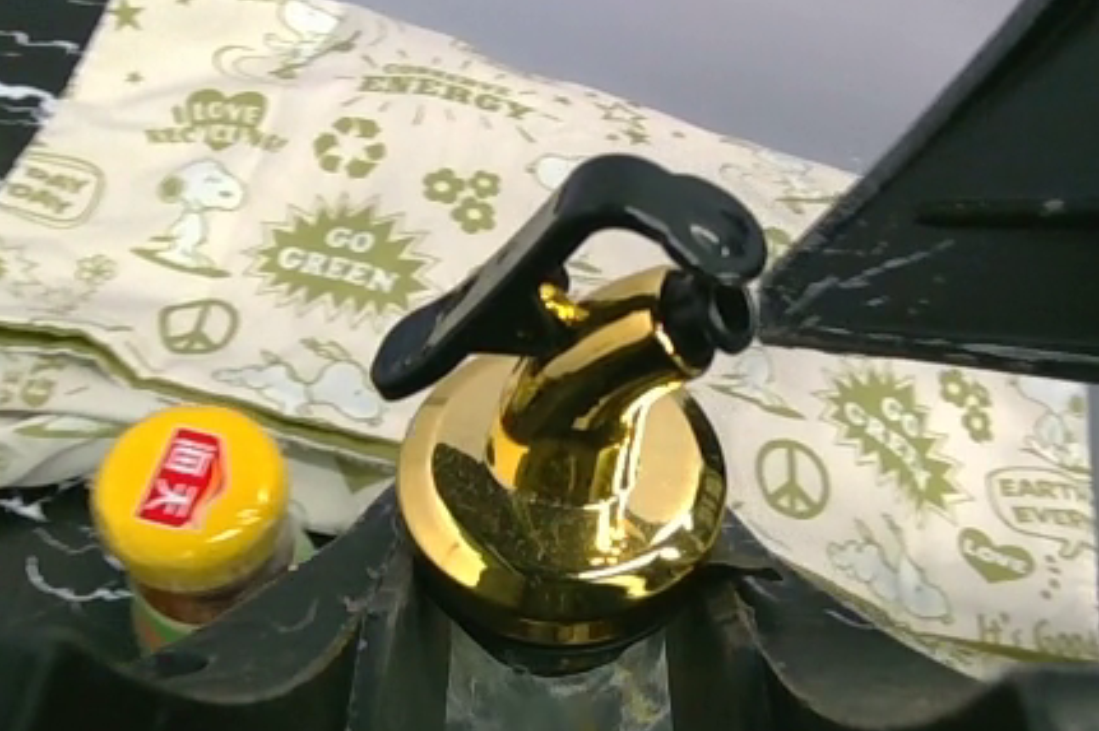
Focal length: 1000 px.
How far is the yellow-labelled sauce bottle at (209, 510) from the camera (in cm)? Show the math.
Real size ~ 3.1 cm
Edges: (107, 549), (286, 482)
Size in the image = sqrt((286 - 107)**2 + (549 - 482)**2) = 191 px
Distance = focal length * real size / size in the image = 1000 * 3.1 / 191 = 16.2 cm
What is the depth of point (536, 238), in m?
0.081
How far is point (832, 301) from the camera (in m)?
0.172
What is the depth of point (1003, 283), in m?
0.151
